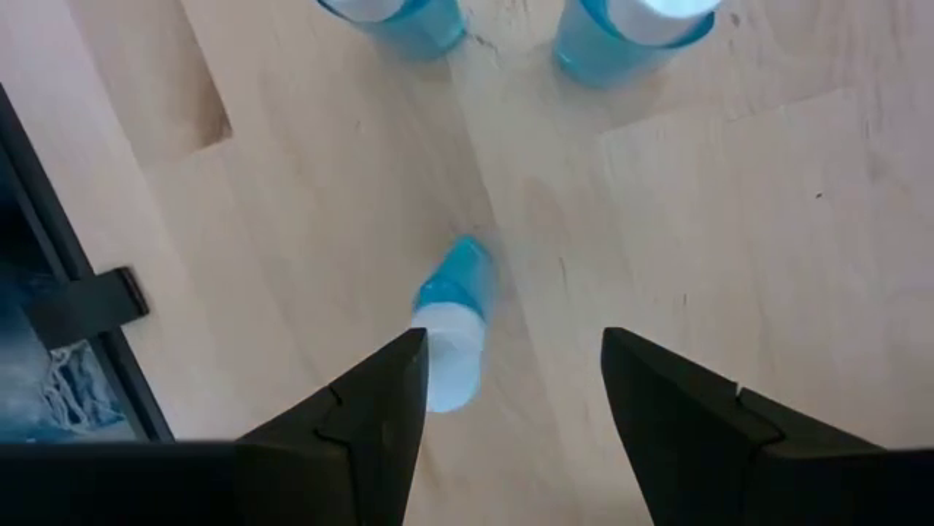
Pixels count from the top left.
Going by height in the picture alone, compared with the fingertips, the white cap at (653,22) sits higher.
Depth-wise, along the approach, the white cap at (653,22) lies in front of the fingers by 0.5 in.
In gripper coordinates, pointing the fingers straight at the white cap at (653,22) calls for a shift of 1.1 in right and 2.7 in up.
